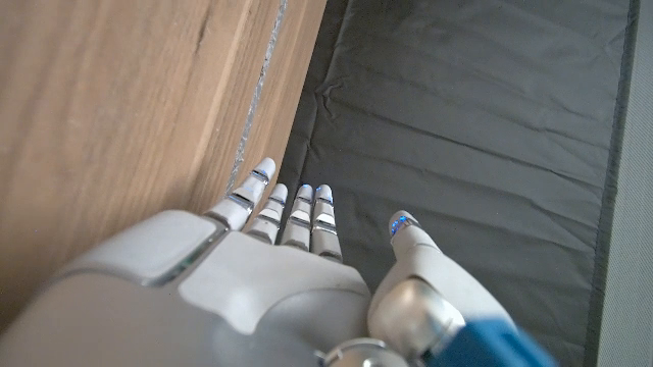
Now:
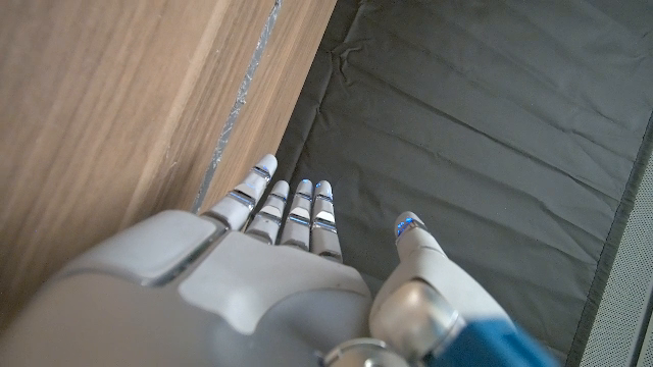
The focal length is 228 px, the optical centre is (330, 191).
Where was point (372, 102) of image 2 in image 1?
[358, 131]
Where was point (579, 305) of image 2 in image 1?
[585, 294]
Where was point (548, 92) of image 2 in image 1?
[517, 98]
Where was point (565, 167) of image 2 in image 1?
[546, 164]
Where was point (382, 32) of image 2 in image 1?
[357, 68]
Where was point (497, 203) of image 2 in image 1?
[488, 207]
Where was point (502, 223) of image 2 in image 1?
[496, 225]
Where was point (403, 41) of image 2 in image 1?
[378, 73]
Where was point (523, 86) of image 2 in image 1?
[493, 96]
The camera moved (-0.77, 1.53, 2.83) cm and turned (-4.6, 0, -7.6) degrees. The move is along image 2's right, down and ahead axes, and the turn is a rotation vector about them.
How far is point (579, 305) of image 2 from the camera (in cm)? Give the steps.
In image 1: (585, 294)
Lens distortion: small, but non-square pixels can throw off triangulation
Estimated depth ≈ 53.7 cm
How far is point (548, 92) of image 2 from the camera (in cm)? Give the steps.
In image 1: (517, 98)
Lens distortion: small, but non-square pixels can throw off triangulation
Estimated depth ≈ 54.4 cm
